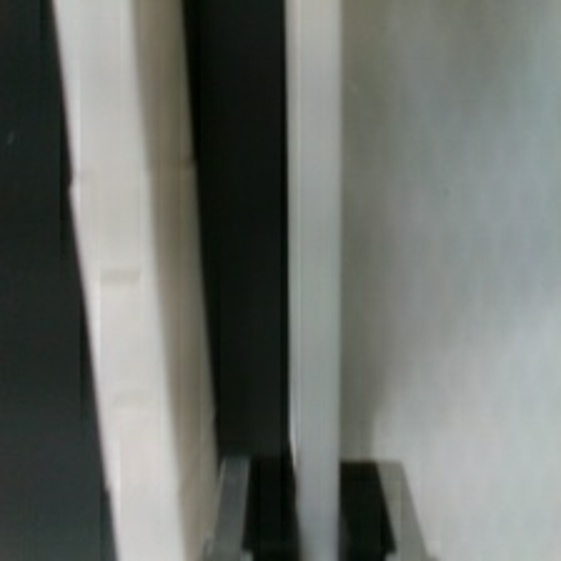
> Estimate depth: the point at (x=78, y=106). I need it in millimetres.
98
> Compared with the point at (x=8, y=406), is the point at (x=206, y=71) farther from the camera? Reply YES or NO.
NO
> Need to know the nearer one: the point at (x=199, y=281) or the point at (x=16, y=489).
point at (x=199, y=281)
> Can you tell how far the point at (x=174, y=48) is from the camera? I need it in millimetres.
114
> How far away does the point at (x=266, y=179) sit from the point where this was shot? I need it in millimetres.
124
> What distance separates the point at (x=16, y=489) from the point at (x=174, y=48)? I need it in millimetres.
120
